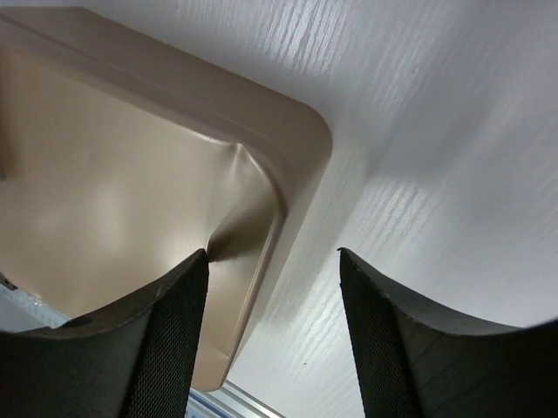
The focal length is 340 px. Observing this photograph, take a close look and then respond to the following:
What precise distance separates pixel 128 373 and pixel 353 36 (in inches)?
5.83

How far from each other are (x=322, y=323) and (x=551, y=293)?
133 millimetres

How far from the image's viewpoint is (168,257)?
0.161 metres

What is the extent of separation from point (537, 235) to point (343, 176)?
0.307 ft

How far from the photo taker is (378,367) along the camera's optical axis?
0.095 m

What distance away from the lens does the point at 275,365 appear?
288 mm

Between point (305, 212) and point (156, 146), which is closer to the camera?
point (156, 146)

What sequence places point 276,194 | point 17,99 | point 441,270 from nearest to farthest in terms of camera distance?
point 276,194 → point 17,99 → point 441,270

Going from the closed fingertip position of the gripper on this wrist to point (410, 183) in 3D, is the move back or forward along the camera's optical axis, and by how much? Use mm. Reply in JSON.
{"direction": "forward", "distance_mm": 19}

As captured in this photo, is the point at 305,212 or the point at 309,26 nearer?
the point at 309,26

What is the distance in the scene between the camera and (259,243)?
137mm

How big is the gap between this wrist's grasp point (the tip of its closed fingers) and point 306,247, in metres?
0.067

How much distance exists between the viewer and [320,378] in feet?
0.893

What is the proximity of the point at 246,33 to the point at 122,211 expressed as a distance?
10.3 centimetres

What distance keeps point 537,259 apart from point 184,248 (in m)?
0.167

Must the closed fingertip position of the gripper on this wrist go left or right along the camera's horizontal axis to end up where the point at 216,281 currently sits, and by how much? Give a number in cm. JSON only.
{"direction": "left", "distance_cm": 2.6}

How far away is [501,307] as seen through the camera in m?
0.181

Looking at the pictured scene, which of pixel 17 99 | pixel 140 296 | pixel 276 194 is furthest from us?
pixel 17 99

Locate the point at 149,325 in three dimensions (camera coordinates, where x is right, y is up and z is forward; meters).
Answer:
(-0.031, -0.027, 0.081)

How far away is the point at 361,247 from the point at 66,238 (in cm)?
16.7

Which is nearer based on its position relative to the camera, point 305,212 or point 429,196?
point 429,196

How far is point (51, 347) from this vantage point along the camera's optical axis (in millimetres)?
46

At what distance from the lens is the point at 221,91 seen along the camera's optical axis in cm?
15.3

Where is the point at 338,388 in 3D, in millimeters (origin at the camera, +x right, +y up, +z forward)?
(49, -143, 270)

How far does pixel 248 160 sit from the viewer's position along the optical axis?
0.123 meters

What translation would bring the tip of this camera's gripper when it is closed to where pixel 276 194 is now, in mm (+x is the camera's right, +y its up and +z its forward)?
(2, 27, -22)

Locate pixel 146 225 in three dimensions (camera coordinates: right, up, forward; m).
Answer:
(-0.061, -0.007, 0.157)
